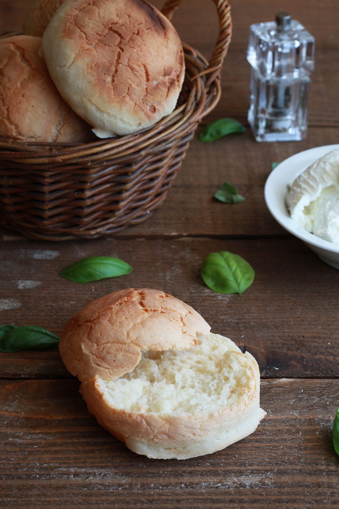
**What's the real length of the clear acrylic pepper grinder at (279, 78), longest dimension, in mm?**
About 97 millimeters

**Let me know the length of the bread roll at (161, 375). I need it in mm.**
About 100 millimeters

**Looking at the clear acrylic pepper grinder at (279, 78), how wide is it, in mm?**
About 45 millimeters

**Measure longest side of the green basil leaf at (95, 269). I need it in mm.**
About 42 millimeters

